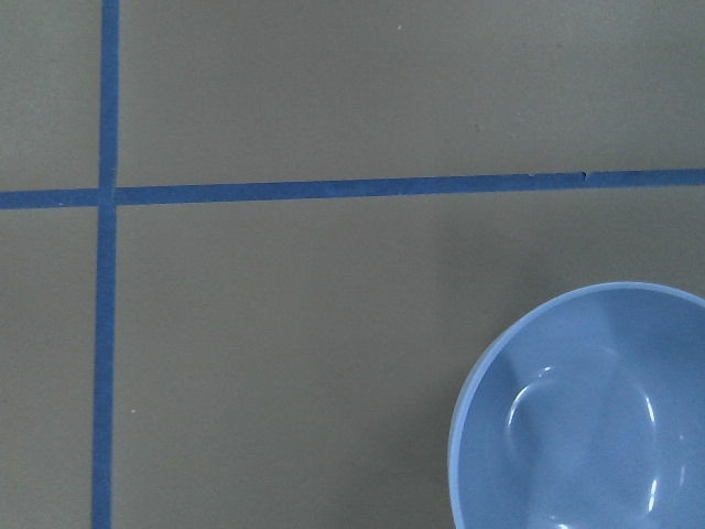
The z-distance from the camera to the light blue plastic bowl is 264 mm.
